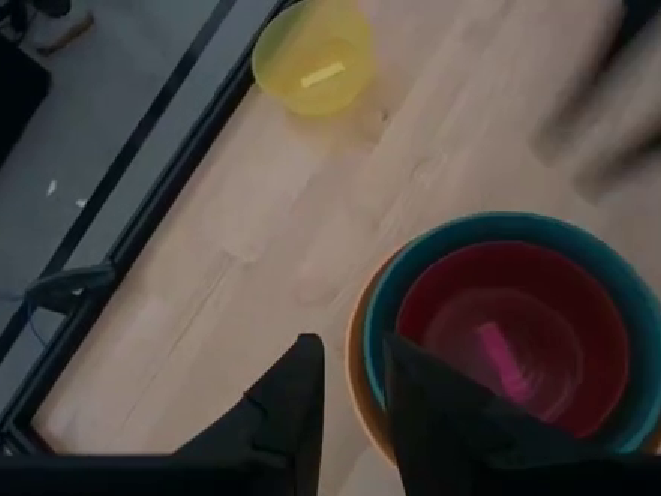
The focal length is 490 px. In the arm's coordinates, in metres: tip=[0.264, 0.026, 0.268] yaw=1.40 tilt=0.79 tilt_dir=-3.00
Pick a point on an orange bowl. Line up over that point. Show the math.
Orange bowl: pixel (358, 348)
Where the gripper would land: (442, 438)
Error right in the picture ≈ -0.036 m
Error up in the picture ≈ 0.044 m
Picture right, in the arm's axes = (cos(yaw), sin(yaw)) = (cos(1.40), sin(1.40)) = (0.170, 0.985)
Picture up, in the arm's axes = (-sin(yaw), cos(yaw)) = (-0.985, 0.170)
Move = error right × picture right + error up × picture up = -0.036 × (0.170, 0.985) + 0.044 × (-0.985, 0.170) = (-0.049, -0.028) m
New position = tip + move = (0.264, 0.026) + (-0.049, -0.028) = (0.215, -0.002) m
Distance to move = √((-0.049)² + (-0.028)²) = 0.056 m
Lined up to begin with (within 0.02 m)? 0.056 ≥ 0.02, so no
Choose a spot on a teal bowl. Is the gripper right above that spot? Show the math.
Teal bowl: pixel (640, 325)
Where the gripper would land: (442, 438)
Error right in the picture ≈ 0.112 m
Error up in the picture ≈ 0.047 m
Picture right, in the arm's axes = (cos(yaw), sin(yaw)) = (cos(1.40), sin(1.40)) = (0.170, 0.985)
Picture up, in the arm's axes = (-sin(yaw), cos(yaw)) = (-0.985, 0.170)
Move = error right × picture right + error up × picture up = 0.112 × (0.170, 0.985) + 0.047 × (-0.985, 0.170) = (-0.027, 0.118) m
New position = tip + move = (0.264, 0.026) + (-0.027, 0.118) = (0.237, 0.144) m
Distance to move = √((-0.027)² + 0.118²) = 0.121 m
Lined up (within 0.02 m)? 0.121 ≥ 0.02, so no
